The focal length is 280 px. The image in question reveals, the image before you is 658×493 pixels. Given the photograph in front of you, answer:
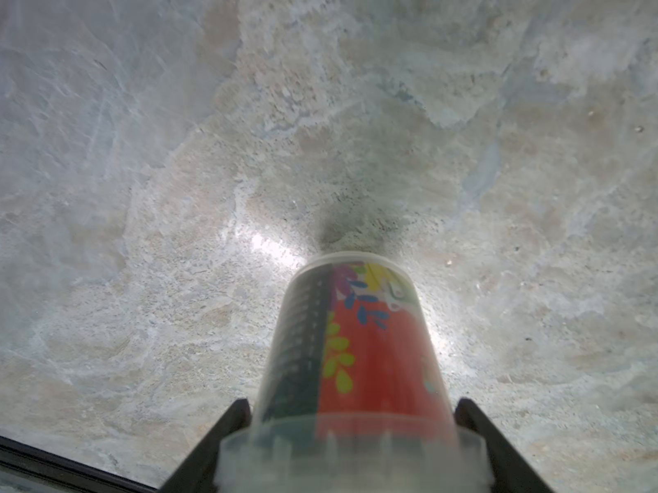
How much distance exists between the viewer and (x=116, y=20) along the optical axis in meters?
0.111

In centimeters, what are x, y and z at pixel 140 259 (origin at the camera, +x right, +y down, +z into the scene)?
(-10.1, 0.7, 15.7)

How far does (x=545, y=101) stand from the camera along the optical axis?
0.325 feet

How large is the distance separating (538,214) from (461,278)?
0.043m

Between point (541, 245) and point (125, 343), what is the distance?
246mm

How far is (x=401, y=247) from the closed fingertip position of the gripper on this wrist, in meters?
0.070

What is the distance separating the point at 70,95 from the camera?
0.125 meters

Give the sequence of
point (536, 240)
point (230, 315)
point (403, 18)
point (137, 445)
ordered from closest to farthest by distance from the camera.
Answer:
1. point (403, 18)
2. point (536, 240)
3. point (230, 315)
4. point (137, 445)

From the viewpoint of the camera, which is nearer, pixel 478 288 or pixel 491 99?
pixel 491 99

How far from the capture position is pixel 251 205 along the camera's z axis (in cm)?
13.4

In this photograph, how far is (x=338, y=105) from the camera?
0.111 metres

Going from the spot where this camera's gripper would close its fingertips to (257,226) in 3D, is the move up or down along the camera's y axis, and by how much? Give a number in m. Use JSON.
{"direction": "up", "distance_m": 0.061}

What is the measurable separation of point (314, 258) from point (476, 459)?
0.324 feet

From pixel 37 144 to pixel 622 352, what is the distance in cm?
31.1

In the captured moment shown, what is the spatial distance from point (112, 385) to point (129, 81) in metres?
0.194

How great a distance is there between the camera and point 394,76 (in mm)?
104

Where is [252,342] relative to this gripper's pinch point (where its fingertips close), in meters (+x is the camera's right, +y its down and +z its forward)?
(-0.053, 0.003, 0.079)

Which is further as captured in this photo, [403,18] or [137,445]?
[137,445]

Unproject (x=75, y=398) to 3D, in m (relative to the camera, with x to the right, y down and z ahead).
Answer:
(-0.189, 0.107, 0.220)

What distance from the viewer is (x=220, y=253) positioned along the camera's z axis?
148mm

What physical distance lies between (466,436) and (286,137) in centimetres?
11.5

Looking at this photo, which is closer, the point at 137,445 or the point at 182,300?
the point at 182,300

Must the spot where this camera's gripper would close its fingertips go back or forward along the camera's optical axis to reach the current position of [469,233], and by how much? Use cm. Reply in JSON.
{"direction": "forward", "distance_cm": 3.1}

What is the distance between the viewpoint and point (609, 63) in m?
0.091

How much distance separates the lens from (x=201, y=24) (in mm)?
107

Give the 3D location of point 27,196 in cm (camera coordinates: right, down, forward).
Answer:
(-15.0, -2.3, 15.0)

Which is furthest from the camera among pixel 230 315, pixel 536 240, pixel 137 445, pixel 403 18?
pixel 137 445
